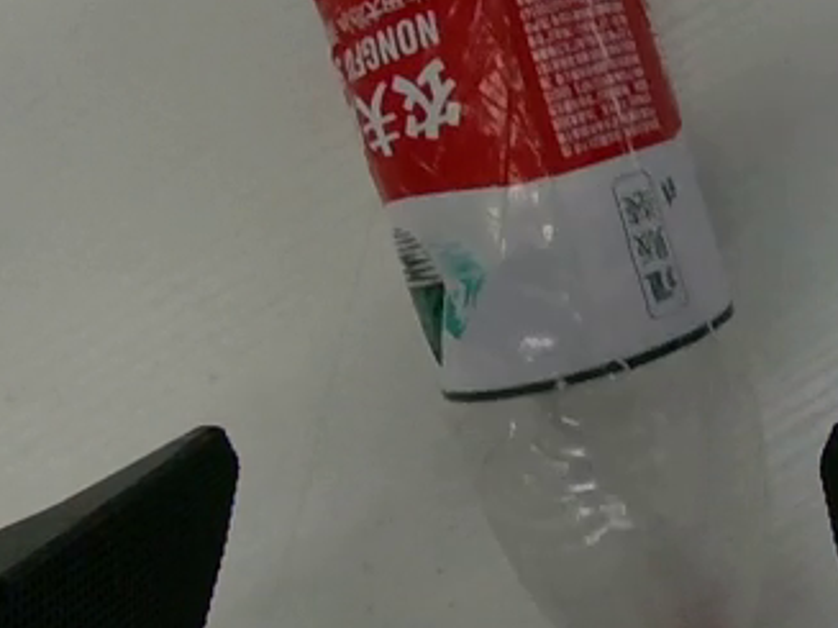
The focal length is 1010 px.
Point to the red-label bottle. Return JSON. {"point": [506, 60]}
